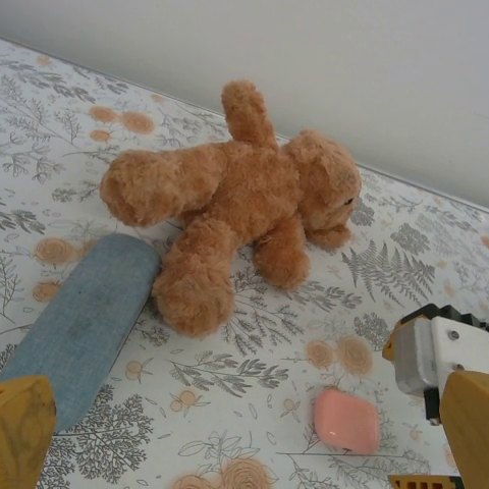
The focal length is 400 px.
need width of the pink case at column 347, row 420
6.3 centimeters
